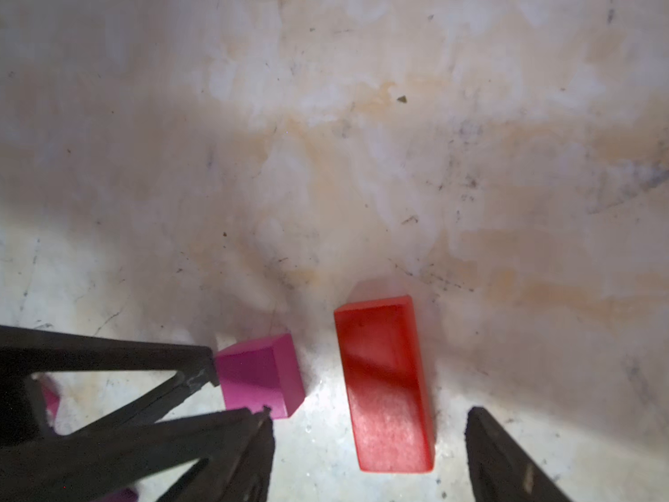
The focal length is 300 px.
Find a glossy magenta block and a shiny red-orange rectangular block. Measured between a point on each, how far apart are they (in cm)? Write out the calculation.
Glossy magenta block: pixel (259, 376), depth ≈ 12.8 cm
Shiny red-orange rectangular block: pixel (384, 385), depth ≈ 11.3 cm
Offset across the image ≈ 5.2 cm
Depth offset = 12.8 - 11.3 = 1.5 cm
Distance = √(offset across the image² + depth offset²) = √(5.2² + 1.5²) = 5.4 cm
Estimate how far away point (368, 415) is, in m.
0.116
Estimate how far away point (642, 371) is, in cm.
10.4
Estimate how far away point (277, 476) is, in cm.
14.6
